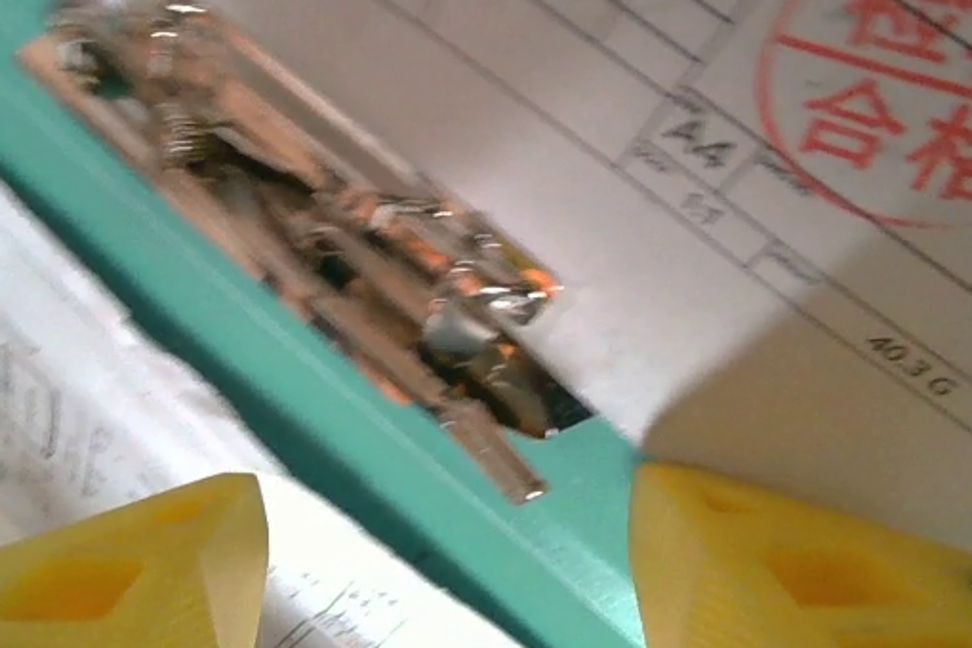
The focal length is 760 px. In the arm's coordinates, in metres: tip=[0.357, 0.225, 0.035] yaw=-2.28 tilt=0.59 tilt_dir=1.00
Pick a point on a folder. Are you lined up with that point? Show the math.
Folder: at (258, 378)
Where the gripper would land: (509, 428)
Error right in the picture ≈ -0.052 m
Error up in the picture ≈ -0.016 m (measured in the arm's xy plane; from this camera angle, the point appears above the landing spot)
Picture right, in the arm's axes = (cos(yaw), sin(yaw)) = (cos(-2.28), sin(-2.28)) = (-0.651, -0.759)
Picture up, in the arm's axes = (-sin(yaw), cos(yaw)) = (0.759, -0.651)
Move = error right * picture right + error up * picture up = -0.052 * (-0.651, -0.759) + (-0.016) * (0.759, -0.651) = (0.022, 0.050) m
Goal = tip + move = (0.357, 0.225) + (0.022, 0.050) = (0.379, 0.275) m
Distance to move = sqrt(0.022^2 + 0.050^2) = 0.055 m
Lined up (within 0.02 m)? 0.055 >= 0.02, so no
